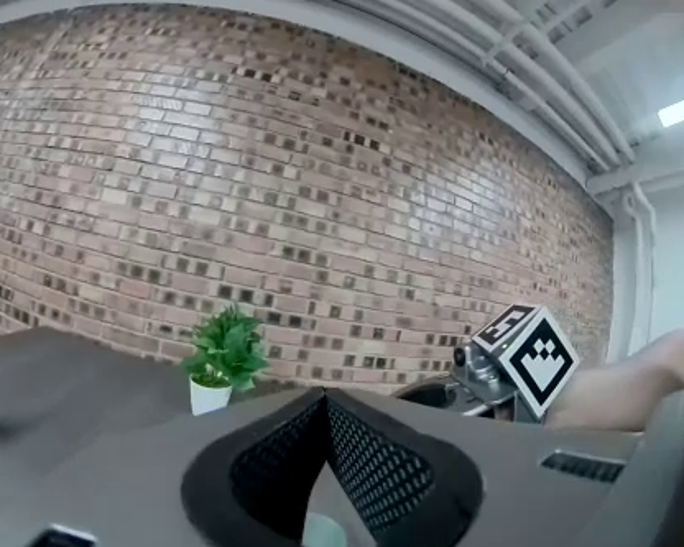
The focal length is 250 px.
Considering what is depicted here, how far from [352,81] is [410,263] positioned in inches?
34.71

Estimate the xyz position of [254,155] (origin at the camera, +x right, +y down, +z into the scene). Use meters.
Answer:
(-0.325, -0.439, 0.827)

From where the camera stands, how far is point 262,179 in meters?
0.836

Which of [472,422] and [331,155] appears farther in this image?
[331,155]

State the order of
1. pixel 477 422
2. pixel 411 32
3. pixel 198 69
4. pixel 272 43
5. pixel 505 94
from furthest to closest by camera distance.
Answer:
pixel 505 94 → pixel 411 32 → pixel 272 43 → pixel 198 69 → pixel 477 422

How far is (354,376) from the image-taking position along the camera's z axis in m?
0.941

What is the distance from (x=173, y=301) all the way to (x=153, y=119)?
0.706 metres

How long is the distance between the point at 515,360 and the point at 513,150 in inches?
67.99

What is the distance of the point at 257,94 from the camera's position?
82.6cm

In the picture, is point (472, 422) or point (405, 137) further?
point (405, 137)

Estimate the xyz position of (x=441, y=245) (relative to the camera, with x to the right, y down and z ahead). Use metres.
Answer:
(0.451, -0.123, 1.080)

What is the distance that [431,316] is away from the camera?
3.469 feet

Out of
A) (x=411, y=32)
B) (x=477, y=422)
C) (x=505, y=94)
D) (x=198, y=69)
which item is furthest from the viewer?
(x=505, y=94)

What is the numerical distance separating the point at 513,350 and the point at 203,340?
0.535 metres

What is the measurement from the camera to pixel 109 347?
0.652 m

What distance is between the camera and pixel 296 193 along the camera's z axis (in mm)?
877

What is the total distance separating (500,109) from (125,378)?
2284 millimetres

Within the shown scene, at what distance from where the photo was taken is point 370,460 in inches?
2.63

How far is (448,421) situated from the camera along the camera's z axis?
0.243ft

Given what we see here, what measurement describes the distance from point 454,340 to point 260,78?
57.20 inches

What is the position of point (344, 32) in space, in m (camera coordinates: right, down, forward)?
(0.029, -1.246, 0.952)

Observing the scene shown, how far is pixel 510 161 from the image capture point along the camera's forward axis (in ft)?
4.217

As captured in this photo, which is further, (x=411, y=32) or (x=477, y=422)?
(x=411, y=32)
